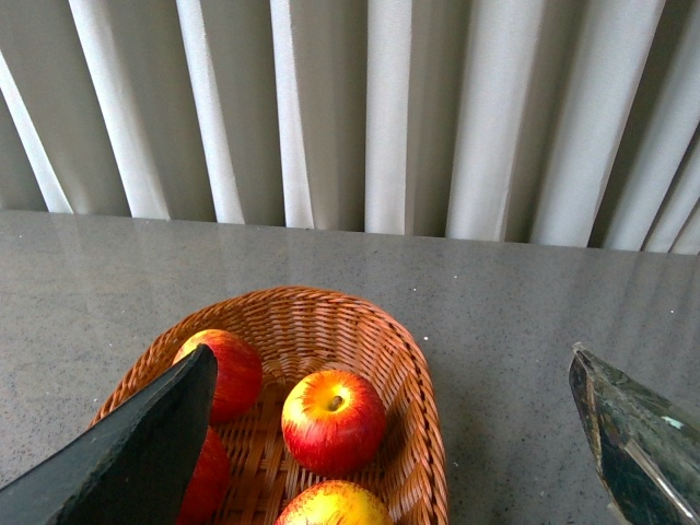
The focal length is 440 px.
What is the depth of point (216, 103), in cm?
60.5
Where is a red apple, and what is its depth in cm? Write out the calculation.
Position in the image: (334, 418)
Edge pixels: (281, 423), (385, 423)
Span in pixels = 385 - 281 = 104 px
True span ~ 7.1 cm
Depth = focal length * true span / span in pixels = 440 * 7.1 / 104 = 30.0 cm
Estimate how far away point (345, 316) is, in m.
0.415
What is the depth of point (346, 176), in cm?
67.6
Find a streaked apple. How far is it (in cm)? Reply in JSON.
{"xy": [334, 502], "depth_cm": 22.8}
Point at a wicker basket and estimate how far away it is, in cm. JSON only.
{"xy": [304, 330], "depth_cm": 43.5}
